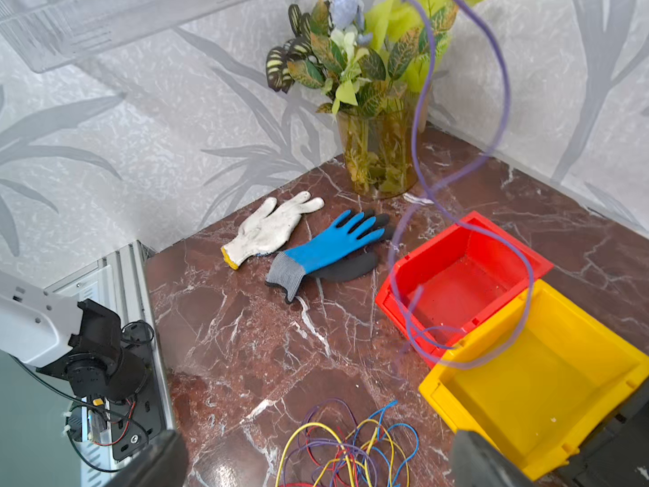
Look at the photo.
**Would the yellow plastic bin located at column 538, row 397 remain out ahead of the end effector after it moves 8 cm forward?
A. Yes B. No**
A

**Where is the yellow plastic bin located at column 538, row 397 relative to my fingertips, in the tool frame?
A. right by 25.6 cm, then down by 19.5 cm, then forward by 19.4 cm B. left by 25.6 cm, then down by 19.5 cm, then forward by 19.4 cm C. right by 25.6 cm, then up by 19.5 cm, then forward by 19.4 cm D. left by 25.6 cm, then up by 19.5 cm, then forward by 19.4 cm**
A

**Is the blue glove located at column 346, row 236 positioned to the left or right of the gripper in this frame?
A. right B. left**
A

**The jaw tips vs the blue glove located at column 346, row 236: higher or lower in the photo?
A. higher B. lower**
B

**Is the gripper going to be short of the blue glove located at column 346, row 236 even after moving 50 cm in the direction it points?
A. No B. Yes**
A

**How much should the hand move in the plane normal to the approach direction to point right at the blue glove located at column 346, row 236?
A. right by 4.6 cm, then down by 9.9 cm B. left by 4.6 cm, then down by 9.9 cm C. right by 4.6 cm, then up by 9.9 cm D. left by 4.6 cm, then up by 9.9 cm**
A

